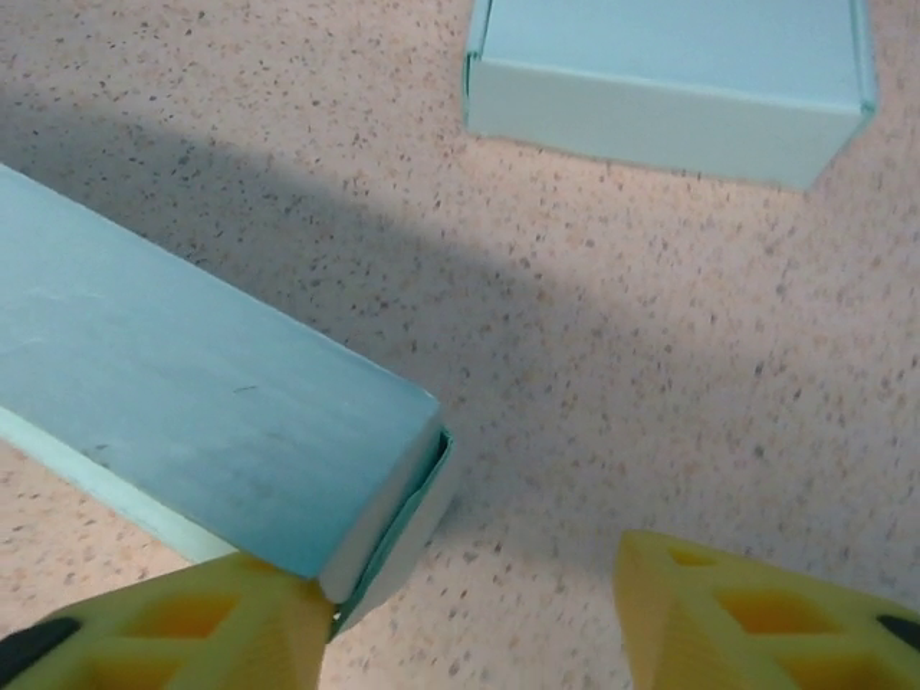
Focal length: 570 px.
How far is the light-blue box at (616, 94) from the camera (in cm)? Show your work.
Actual size ≈ 15.2 cm
Edge pixels: (465, 94), (876, 94)
Size in the image = 876 - 465 = 411 px
Distance = focal length · actual size / size in the image = 570 · 15.2 / 411 = 21.1 cm
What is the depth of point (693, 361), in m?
0.214
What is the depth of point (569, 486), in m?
0.198
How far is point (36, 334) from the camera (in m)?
0.097
